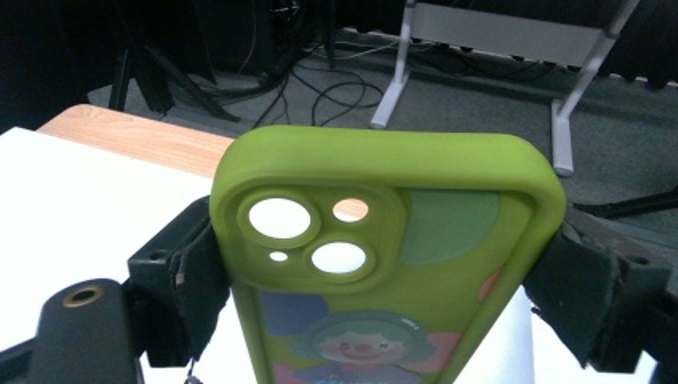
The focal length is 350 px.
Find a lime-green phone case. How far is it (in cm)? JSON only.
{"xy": [374, 288], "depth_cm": 8.8}
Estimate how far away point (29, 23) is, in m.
1.063
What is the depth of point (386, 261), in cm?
8.0
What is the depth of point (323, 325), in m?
0.097
